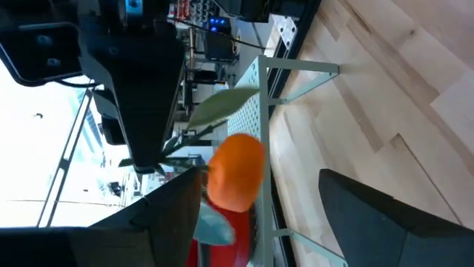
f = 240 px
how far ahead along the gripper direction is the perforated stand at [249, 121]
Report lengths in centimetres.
26.0 centimeters
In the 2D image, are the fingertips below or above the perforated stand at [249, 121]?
below
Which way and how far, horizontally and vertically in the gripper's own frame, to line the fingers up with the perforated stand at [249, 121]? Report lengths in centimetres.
0.4 centimeters to the right, 5.0 centimeters down
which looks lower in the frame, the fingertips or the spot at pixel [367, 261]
the spot at pixel [367, 261]
